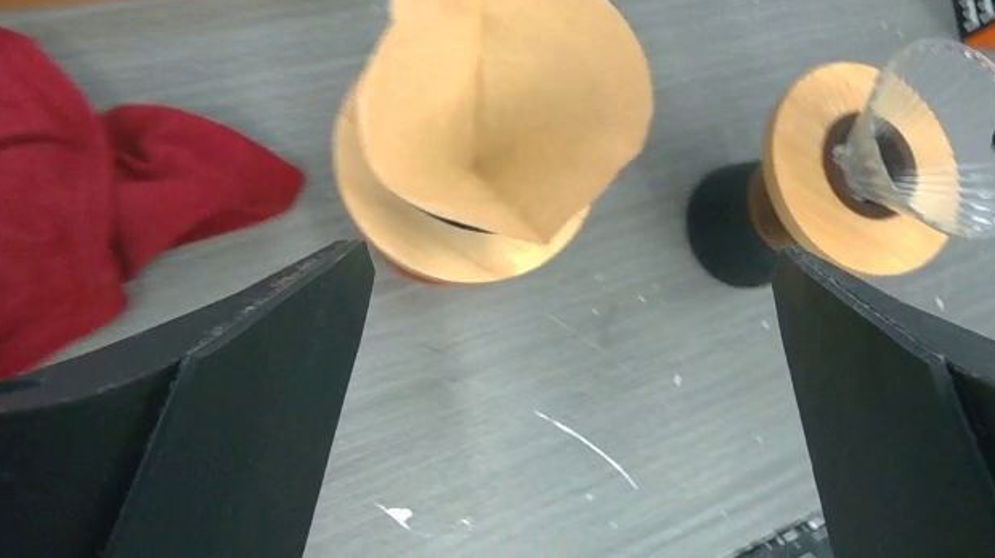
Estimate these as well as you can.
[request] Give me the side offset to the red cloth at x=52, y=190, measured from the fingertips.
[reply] I'd say 26.0 cm left.
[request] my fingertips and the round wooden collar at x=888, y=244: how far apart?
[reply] My estimate: 27.4 cm.
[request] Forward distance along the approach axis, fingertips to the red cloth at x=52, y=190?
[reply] 13.3 cm forward.
